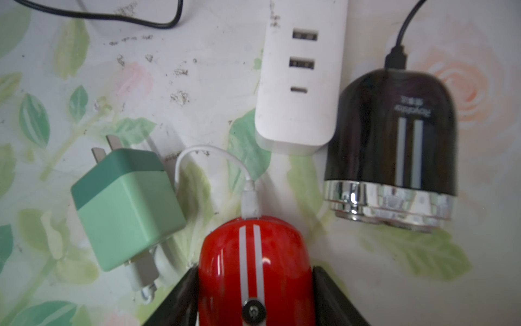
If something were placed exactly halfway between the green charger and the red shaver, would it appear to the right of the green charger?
yes
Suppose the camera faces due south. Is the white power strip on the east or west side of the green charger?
west
